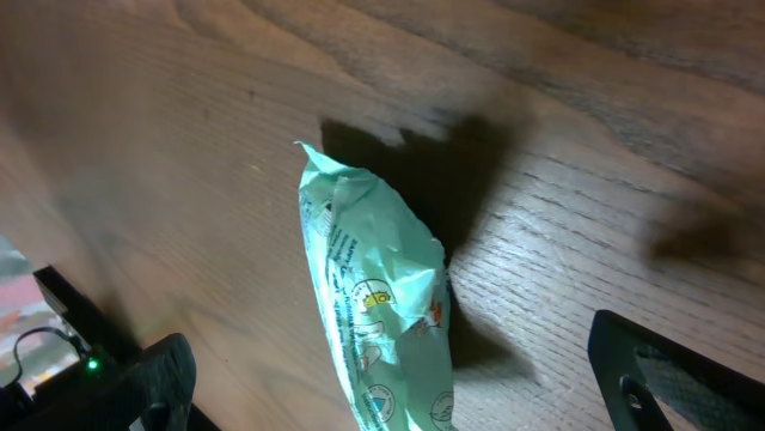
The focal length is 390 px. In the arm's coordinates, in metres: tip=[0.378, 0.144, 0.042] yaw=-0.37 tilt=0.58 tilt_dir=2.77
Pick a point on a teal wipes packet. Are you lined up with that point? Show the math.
Teal wipes packet: at (373, 249)
Where the gripper would land: (449, 277)
Error right in the picture ≈ -0.019 m
Error up in the picture ≈ 0.012 m
Picture right, in the arm's axes = (cos(yaw), sin(yaw)) = (cos(-0.37), sin(-0.37)) = (0.932, -0.362)
Picture up, in the arm's axes = (-sin(yaw), cos(yaw)) = (0.362, 0.932)
Move = error right × picture right + error up × picture up = -0.019 × (0.932, -0.362) + 0.012 × (0.362, 0.932) = (-0.013, 0.018) m
Goal = tip + move = (0.378, 0.144) + (-0.013, 0.018) = (0.365, 0.162) m
Length of the move = √((-0.013)² + 0.018²) = 0.022 m
Lined up (within 0.02 m)? 0.022 ≥ 0.02, so no
